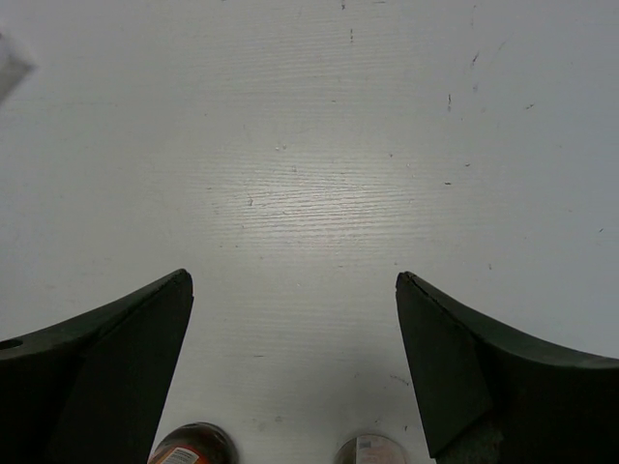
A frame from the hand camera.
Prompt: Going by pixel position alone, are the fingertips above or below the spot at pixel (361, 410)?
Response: above

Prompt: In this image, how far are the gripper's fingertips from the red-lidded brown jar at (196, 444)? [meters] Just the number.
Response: 0.199

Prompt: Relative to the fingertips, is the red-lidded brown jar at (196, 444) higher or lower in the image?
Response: lower

